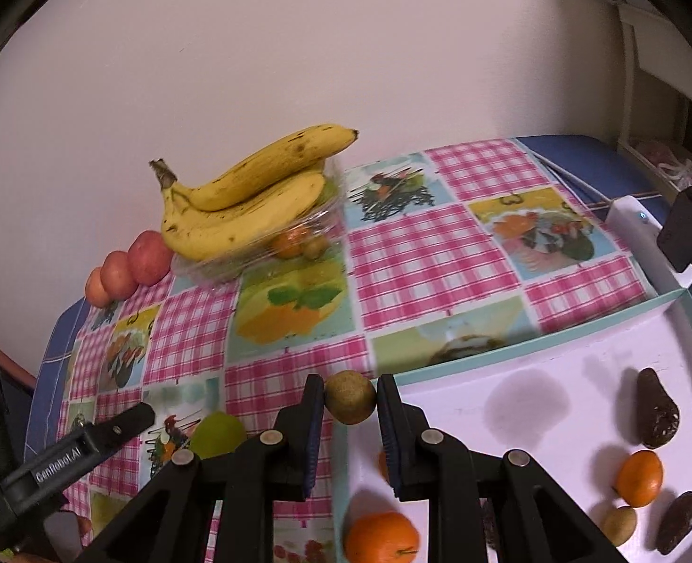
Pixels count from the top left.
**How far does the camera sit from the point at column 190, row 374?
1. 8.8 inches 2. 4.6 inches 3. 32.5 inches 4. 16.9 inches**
1. 8.8 inches

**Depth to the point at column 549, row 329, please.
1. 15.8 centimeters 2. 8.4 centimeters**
1. 15.8 centimeters

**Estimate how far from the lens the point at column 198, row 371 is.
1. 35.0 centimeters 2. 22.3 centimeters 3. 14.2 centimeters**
2. 22.3 centimeters

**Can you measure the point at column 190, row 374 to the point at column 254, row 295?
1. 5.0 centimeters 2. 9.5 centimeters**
2. 9.5 centimeters

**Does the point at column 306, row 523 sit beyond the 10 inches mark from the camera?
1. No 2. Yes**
1. No

